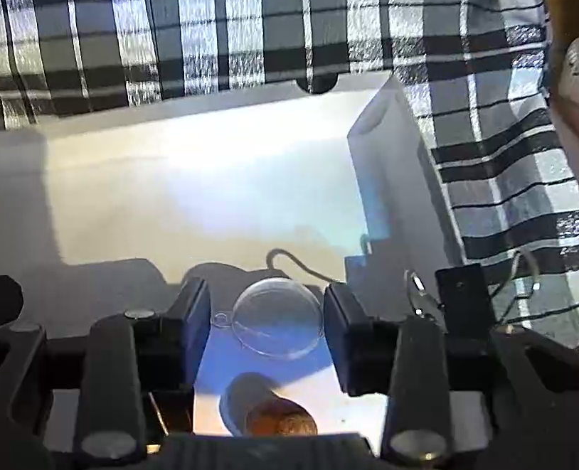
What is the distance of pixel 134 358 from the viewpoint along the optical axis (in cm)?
8.0

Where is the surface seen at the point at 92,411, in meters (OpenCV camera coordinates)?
(-0.026, 0.024, 0.065)

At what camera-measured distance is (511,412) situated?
0.07 m

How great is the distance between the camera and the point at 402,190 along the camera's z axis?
21.2cm

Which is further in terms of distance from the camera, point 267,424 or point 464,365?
point 267,424

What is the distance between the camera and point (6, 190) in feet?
0.90

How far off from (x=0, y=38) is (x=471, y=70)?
0.840ft

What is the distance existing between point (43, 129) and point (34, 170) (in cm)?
2.8

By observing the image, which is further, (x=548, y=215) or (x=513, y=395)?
(x=548, y=215)

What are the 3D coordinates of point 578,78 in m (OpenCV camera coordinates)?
(0.149, -0.075, 0.234)

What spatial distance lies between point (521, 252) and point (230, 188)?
0.442ft

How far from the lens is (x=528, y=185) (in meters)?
0.22

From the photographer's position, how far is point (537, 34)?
0.24 meters

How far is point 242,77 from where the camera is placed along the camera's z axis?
0.853 feet

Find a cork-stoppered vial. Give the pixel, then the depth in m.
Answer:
(269, 413), 0.156 m

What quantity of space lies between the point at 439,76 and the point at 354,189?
0.08 m

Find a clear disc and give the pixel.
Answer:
[277,317]

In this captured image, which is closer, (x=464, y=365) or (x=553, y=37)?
(x=464, y=365)

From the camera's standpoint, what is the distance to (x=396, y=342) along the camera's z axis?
9.8 cm
